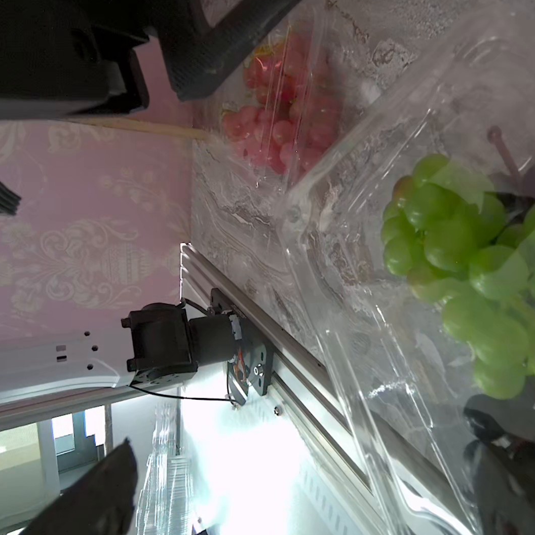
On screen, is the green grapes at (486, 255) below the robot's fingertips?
No.

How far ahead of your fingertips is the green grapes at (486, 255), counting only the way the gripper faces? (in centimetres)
5.1 cm.

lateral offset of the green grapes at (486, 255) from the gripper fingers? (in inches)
Right: 2.6 in.

